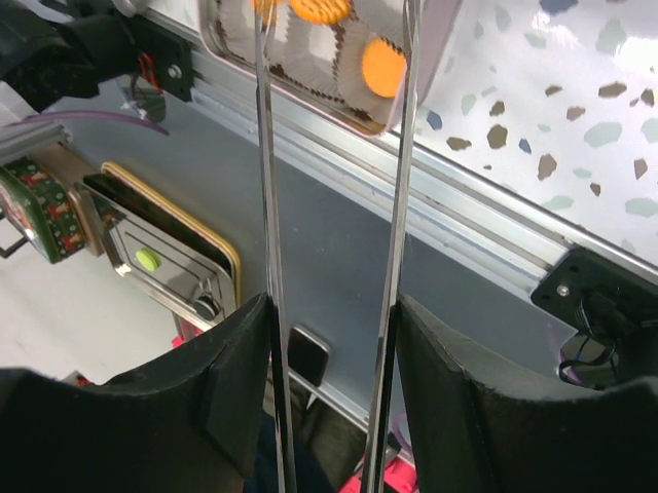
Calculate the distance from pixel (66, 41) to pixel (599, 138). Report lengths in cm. Approximately 47.2 cm
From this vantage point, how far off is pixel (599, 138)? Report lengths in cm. Approximately 25.9 cm
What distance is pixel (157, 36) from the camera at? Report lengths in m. Approximately 0.422 m
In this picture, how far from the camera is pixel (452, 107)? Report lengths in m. Approximately 0.302 m
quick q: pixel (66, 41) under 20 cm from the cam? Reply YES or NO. NO
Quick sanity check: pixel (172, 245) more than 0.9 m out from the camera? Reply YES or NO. NO
